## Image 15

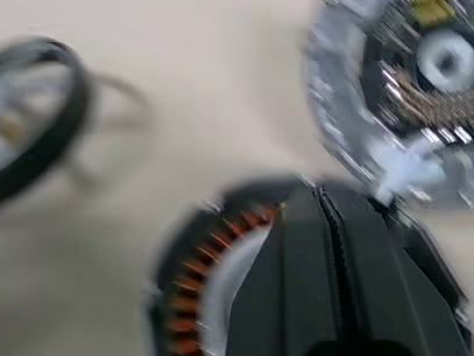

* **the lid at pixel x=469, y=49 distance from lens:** 131 mm
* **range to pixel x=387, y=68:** 144 mm
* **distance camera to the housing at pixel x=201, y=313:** 135 mm
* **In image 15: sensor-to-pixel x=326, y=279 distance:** 66 mm
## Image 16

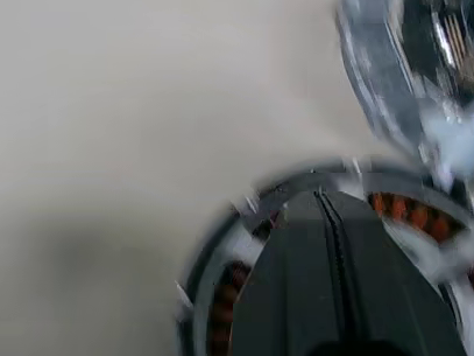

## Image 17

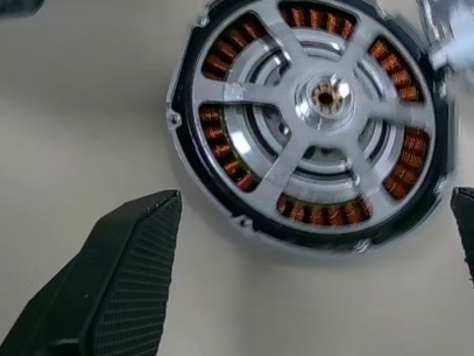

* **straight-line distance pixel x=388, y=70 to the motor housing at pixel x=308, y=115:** 35 mm
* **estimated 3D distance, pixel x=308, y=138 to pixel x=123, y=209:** 70 mm
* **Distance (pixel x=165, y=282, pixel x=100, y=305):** 30 mm
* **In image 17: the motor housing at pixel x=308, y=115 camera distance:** 141 mm
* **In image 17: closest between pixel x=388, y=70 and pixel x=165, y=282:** Pixel x=165, y=282
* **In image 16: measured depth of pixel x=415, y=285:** 68 mm
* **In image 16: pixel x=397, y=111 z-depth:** 130 mm
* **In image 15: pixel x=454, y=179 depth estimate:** 137 mm
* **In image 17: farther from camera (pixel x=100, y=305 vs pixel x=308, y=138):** Pixel x=308, y=138
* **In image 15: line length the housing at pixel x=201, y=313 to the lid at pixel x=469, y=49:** 110 mm
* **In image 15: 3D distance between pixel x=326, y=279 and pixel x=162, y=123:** 148 mm
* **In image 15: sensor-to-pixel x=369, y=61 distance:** 146 mm
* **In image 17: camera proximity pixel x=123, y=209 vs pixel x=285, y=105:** Pixel x=123, y=209
